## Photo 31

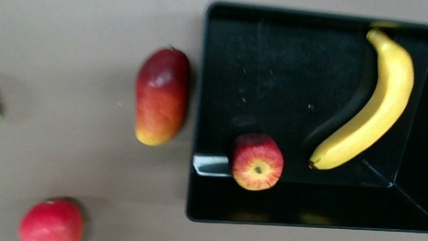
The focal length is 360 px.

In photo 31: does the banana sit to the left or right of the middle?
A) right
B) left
A
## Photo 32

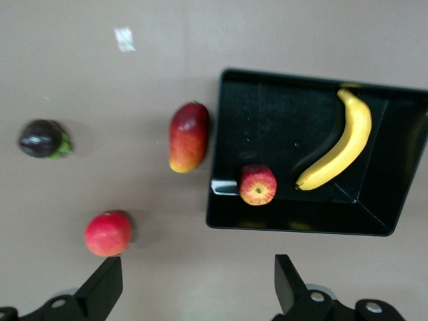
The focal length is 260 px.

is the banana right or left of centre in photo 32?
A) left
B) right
B
